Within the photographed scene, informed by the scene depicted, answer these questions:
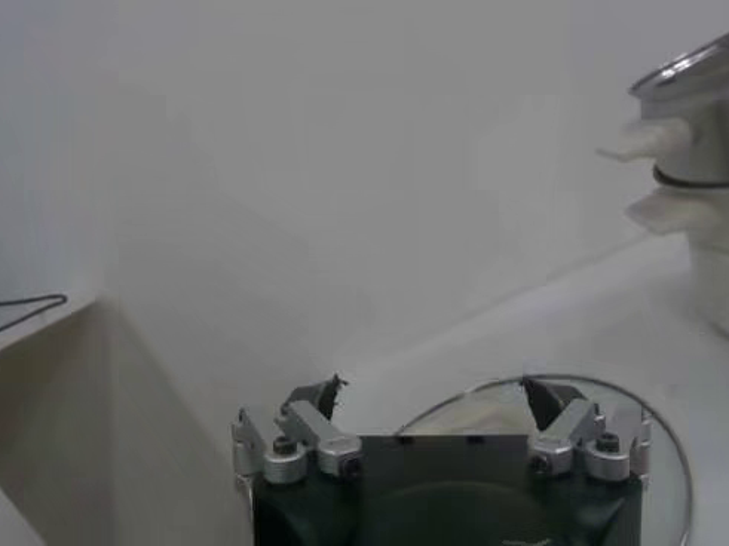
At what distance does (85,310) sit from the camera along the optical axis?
0.713 m

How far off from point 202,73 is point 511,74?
0.376m

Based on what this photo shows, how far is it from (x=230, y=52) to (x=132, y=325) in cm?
39.6

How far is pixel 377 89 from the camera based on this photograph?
1.973 ft

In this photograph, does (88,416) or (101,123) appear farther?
(88,416)

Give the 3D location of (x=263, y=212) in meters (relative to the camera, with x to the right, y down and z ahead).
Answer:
(-0.131, -0.079, 0.658)

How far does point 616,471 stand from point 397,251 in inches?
21.30

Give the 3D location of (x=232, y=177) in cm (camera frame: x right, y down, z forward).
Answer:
(-16.9, -12.3, 64.7)

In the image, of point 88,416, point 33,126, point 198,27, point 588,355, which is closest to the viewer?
point 588,355

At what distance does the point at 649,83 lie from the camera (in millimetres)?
382

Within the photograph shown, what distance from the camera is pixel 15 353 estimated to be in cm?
73.6

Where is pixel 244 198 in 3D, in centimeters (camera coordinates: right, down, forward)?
(-15.5, -9.8, 65.4)

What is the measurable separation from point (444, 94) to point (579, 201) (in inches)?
8.93

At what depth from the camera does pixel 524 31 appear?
568 mm

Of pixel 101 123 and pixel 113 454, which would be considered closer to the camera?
pixel 101 123

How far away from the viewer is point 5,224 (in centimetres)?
68.1

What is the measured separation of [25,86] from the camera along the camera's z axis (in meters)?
0.626

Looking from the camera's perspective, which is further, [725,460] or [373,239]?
[373,239]

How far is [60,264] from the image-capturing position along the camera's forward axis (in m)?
0.695

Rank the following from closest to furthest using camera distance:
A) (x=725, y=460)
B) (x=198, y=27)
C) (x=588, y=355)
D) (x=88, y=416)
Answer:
(x=725, y=460) < (x=588, y=355) < (x=198, y=27) < (x=88, y=416)

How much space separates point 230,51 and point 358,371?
0.444 m

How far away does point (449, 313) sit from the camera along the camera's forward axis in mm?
689

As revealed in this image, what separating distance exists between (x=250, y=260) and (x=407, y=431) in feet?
1.065
